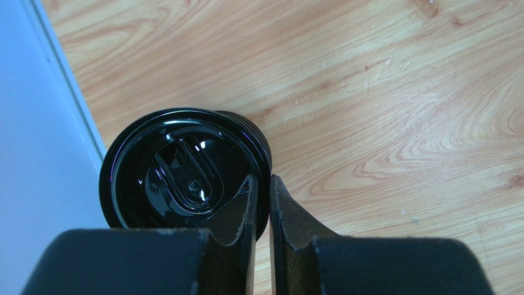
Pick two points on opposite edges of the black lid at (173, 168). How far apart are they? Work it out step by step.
Physical size ≈ 8.5 cm
Endpoints: (103, 163), (270, 177)
Apparent size = √((270 - 103)² + (177 - 163)²) = 168 px
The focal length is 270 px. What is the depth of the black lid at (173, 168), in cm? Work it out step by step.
Depth = focal length × physical size / apparent size = 270 × 8.5 / 168 = 13.7 cm
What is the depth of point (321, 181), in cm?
24.4
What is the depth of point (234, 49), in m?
0.240
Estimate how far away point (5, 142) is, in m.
0.248
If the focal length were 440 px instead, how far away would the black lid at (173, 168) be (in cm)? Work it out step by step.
Depth = focal length × physical size / apparent size = 440 × 8.5 / 168 = 22.3 cm
